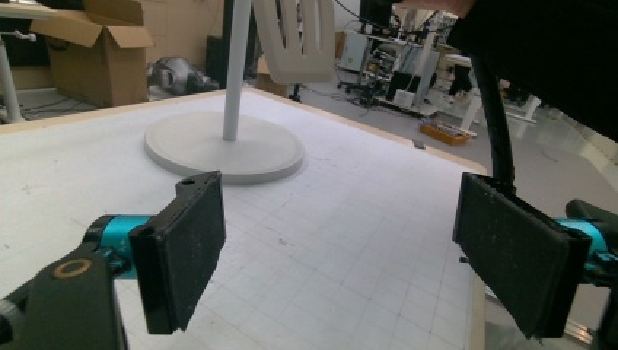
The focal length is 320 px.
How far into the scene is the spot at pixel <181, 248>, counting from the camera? About 7.1 centimeters
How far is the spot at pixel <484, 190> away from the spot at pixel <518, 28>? About 24.0 centimeters
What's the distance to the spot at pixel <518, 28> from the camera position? About 25.5 centimeters
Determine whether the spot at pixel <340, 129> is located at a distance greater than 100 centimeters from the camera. No
